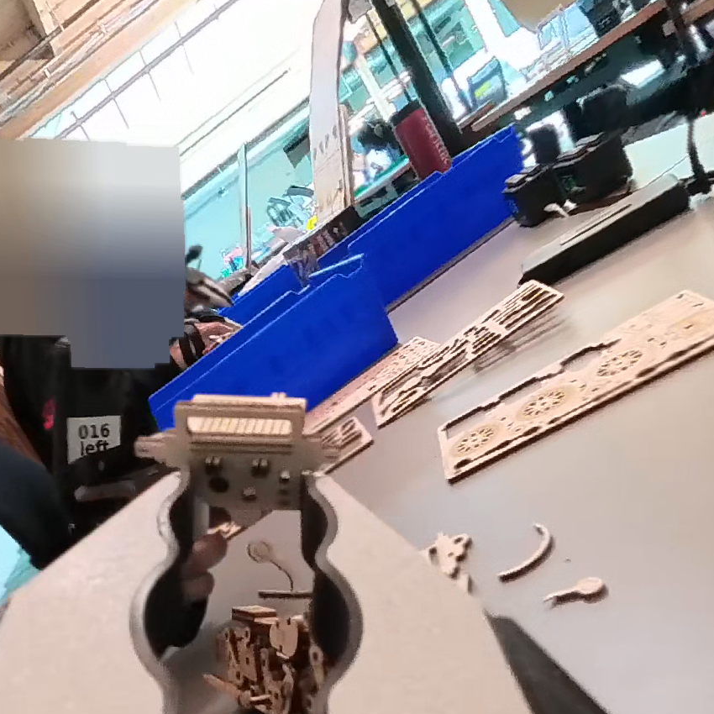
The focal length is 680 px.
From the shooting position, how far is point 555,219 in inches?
34.93

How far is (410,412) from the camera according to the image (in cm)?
56.6

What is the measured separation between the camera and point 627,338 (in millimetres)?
450

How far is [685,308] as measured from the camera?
0.441 m

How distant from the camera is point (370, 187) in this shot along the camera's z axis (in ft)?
16.499

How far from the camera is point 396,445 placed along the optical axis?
51.9 cm

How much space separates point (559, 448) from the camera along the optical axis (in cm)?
37.6
